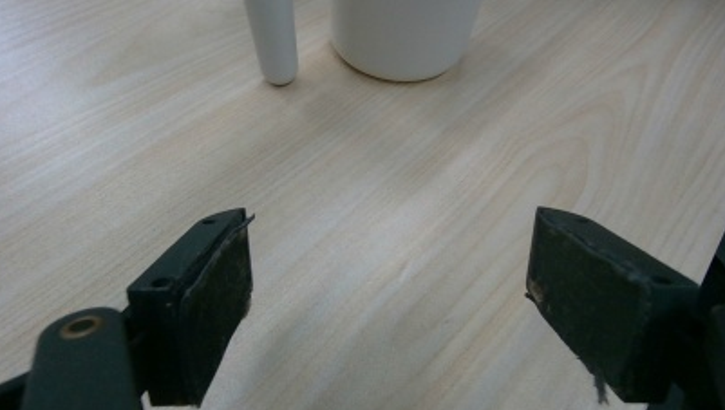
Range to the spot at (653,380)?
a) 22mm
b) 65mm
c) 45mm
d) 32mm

b)

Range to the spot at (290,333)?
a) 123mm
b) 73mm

a)

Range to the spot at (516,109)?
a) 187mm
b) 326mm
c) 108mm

a)

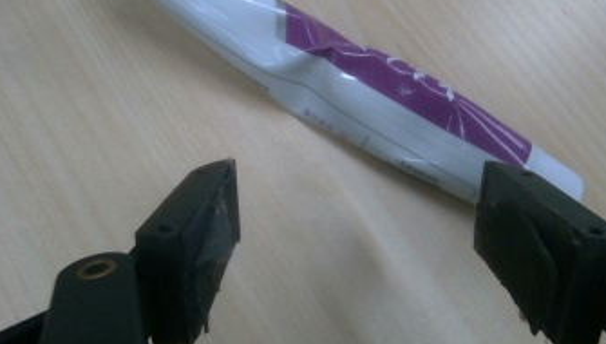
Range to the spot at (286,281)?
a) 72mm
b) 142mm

b)

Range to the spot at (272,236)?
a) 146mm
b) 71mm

a)

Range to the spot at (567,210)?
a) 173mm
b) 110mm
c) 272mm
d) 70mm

d)

